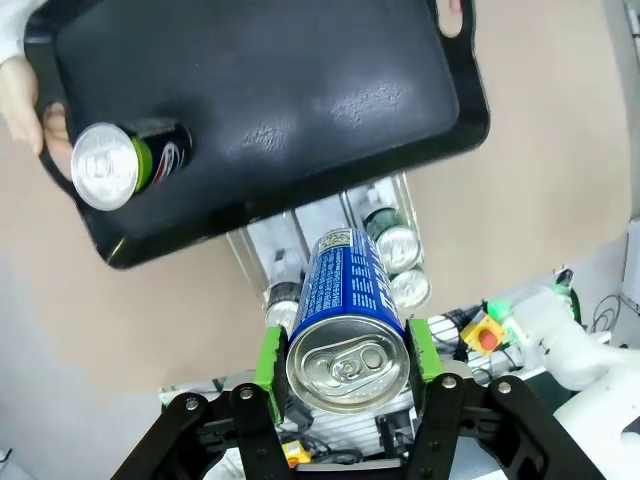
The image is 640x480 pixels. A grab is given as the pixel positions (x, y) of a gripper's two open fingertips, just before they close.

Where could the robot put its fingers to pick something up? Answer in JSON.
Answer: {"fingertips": [[109, 107], [140, 212]]}

